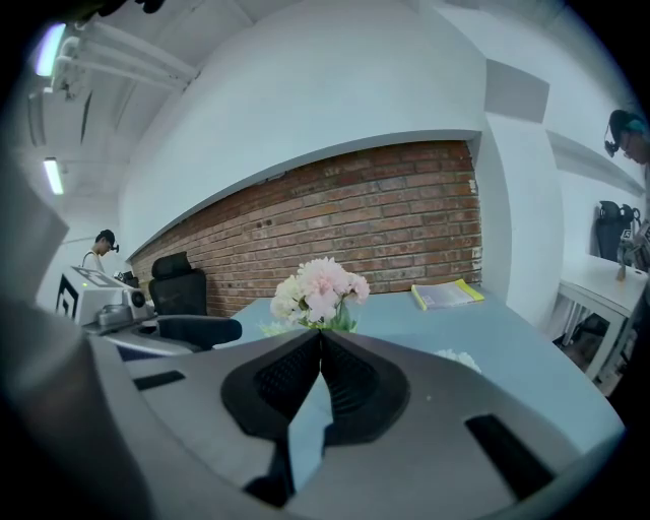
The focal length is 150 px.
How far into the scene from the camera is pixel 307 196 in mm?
732

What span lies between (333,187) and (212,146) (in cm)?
78.8

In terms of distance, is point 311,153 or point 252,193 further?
point 252,193

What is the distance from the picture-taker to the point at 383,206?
25.30 inches

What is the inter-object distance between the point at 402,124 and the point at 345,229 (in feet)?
1.635

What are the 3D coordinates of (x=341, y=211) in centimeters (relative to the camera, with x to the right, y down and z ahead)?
(8.7, -20.0, 69.9)

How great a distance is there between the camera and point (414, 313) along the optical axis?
1.616 feet

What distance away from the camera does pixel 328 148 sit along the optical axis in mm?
543

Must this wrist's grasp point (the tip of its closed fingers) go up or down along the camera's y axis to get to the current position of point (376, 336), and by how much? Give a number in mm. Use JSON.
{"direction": "down", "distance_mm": 201}

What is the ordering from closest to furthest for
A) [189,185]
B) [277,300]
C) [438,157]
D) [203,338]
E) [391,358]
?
[391,358] → [203,338] → [277,300] → [438,157] → [189,185]

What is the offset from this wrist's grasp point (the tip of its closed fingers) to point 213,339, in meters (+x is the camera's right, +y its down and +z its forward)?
(-0.121, 0.047, 0.037)

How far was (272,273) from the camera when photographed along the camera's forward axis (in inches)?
34.30

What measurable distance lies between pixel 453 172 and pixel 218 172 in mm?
1189

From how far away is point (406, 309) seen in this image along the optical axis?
53.2 cm

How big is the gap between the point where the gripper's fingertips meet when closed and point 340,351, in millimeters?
29

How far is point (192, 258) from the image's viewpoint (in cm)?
111.3

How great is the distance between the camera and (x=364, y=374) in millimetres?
63

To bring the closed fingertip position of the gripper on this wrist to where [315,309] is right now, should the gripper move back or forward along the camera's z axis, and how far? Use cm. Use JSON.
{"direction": "forward", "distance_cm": 7.1}

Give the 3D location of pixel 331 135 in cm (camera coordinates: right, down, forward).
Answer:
(3.3, -46.9, 51.6)

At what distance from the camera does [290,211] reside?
771 mm

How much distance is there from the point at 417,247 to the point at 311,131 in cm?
68.1

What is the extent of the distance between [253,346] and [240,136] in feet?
3.129

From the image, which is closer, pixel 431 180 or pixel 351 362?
pixel 351 362

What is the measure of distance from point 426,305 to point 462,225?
1.337 ft

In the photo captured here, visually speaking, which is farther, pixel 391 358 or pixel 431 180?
pixel 431 180

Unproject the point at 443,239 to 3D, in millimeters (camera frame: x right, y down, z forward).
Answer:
(542, -69, 587)

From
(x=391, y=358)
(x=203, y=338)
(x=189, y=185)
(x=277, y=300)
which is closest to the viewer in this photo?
(x=391, y=358)
